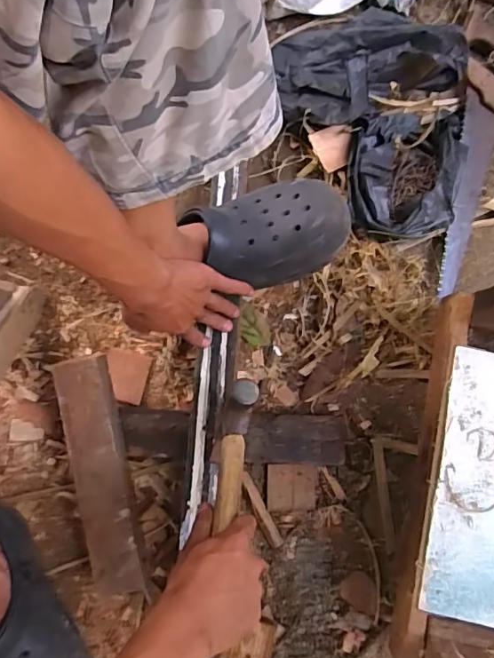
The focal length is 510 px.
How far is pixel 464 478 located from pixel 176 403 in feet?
1.210

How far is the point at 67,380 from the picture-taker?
2.024ft

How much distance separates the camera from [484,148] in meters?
0.699

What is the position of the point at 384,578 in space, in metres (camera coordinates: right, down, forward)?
(0.175, 0.315, 0.660)

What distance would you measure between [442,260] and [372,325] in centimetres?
12.9

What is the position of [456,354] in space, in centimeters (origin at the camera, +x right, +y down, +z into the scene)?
(23.6, 2.8, 56.8)

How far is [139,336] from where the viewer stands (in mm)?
710

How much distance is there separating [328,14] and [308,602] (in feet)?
2.701

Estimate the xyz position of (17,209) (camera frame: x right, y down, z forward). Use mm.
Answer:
(-130, -69, 297)

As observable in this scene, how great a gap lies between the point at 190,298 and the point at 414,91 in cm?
46.3

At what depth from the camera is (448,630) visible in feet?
1.762

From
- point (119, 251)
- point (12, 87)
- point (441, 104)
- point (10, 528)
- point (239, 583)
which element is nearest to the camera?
point (12, 87)

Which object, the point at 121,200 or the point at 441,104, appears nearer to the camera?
the point at 121,200

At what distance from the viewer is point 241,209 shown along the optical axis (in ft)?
1.915

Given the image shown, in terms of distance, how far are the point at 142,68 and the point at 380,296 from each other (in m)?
0.463

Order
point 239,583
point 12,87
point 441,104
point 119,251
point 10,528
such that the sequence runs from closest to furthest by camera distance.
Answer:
point 12,87, point 119,251, point 239,583, point 10,528, point 441,104

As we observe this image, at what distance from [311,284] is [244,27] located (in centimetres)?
40.6

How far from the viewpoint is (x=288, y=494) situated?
26.97 inches

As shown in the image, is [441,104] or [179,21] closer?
[179,21]

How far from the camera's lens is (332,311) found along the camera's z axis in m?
0.701

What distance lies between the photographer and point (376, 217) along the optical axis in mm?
659

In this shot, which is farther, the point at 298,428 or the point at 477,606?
the point at 298,428

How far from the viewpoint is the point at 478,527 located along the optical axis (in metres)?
0.548
